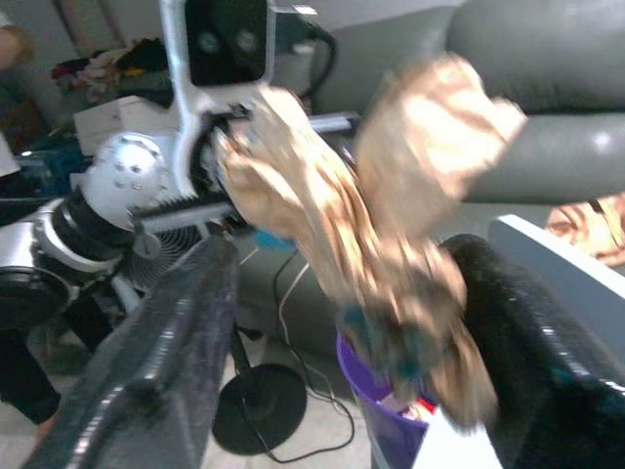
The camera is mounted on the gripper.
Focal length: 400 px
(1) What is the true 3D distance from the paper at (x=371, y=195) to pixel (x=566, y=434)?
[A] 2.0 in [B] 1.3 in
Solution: A
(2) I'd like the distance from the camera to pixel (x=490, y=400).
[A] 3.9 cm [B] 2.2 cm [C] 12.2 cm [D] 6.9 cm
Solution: D
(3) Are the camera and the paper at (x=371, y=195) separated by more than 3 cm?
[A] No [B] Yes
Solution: B
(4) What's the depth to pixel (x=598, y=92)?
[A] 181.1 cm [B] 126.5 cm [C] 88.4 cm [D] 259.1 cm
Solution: C
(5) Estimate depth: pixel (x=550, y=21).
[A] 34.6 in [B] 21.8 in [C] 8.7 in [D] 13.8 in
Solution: A
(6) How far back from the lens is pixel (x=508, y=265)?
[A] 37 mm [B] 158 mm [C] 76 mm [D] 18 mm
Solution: C
